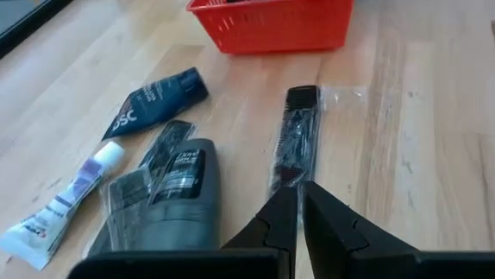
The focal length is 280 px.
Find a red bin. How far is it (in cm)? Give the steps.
Location: (272, 18)
Opposite edges: (197, 19), (349, 19)
Apparent size = 349 - 197 = 152 px
Physical size: about 13.6 cm
Depth = focal length * physical size / apparent size = 280 * 13.6 / 152 = 25.1 cm
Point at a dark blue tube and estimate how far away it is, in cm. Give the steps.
Location: (153, 100)
Opposite edges: (113, 120), (203, 83)
Apparent size = sqrt((203 - 113)^2 + (120 - 83)^2) = 97 px
Physical size: about 8.8 cm
Depth = focal length * physical size / apparent size = 280 * 8.8 / 97 = 25.4 cm
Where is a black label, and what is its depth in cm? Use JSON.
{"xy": [172, 191], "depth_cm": 16.4}
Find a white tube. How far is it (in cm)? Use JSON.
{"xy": [63, 203], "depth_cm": 20.5}
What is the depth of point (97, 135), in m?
0.267
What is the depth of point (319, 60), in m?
0.263
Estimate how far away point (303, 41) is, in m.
0.256
